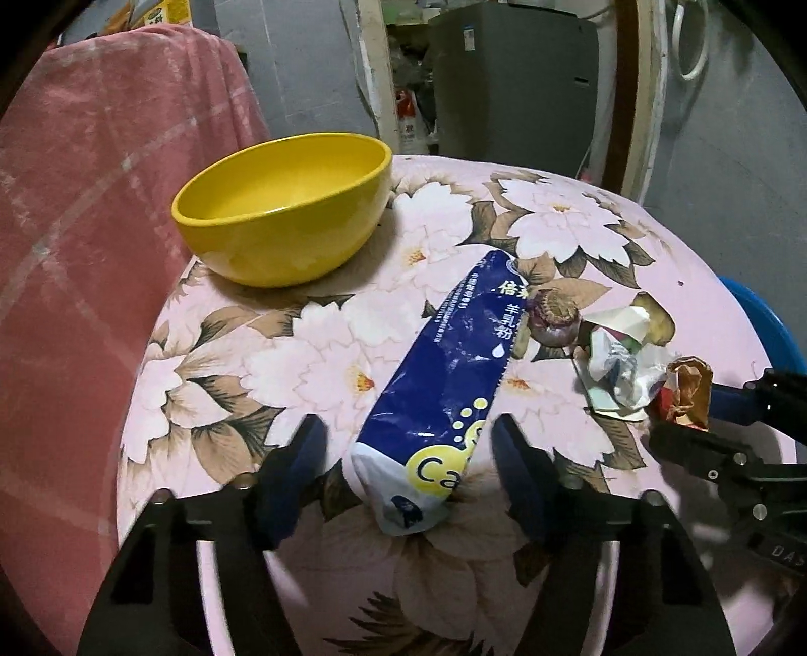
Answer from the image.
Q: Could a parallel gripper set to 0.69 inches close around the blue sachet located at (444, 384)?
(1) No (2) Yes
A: 1
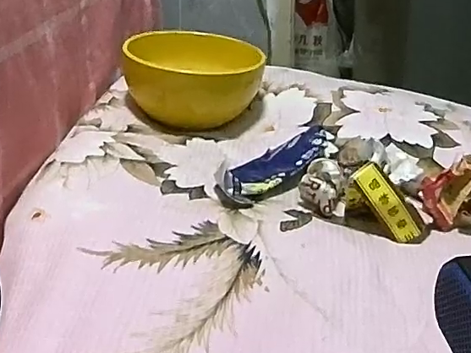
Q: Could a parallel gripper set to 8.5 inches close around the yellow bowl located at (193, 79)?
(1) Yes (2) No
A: 1
